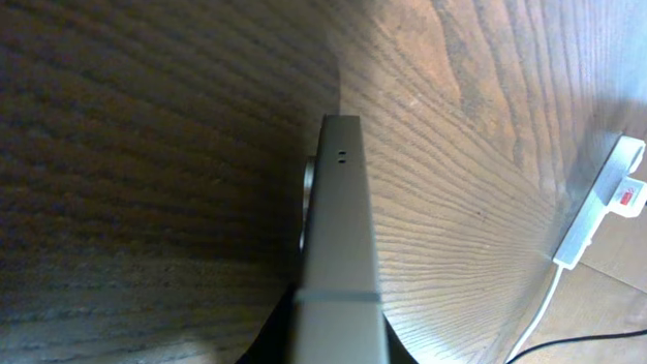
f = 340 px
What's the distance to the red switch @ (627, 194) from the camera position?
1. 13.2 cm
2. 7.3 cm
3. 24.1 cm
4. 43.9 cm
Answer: 4.
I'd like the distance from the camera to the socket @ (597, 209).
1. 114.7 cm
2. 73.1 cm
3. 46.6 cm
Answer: 3.
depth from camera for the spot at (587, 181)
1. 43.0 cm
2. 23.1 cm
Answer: 1.
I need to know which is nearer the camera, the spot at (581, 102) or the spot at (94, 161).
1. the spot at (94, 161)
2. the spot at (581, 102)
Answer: 1.
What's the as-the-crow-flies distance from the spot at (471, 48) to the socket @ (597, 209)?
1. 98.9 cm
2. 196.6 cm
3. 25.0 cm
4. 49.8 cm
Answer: 4.
